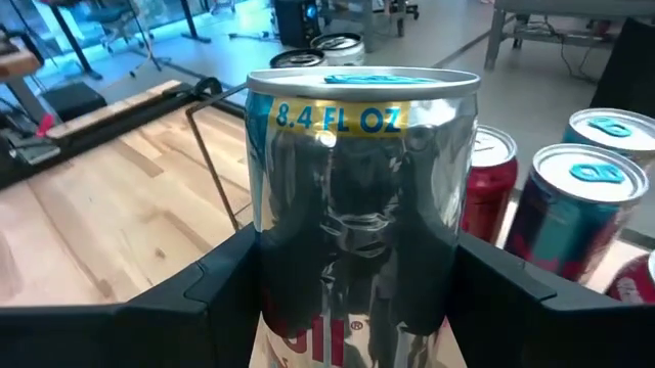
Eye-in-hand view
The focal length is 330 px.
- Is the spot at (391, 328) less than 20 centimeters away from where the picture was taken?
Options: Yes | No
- Yes
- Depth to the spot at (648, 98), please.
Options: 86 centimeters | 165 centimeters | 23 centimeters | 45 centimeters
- 165 centimeters
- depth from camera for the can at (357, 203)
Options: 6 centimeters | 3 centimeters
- 6 centimeters
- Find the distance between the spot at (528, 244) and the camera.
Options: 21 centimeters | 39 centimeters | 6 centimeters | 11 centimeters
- 21 centimeters
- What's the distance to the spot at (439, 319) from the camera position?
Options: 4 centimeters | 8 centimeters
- 8 centimeters
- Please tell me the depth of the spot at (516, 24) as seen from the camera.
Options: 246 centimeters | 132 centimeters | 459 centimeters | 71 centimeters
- 246 centimeters
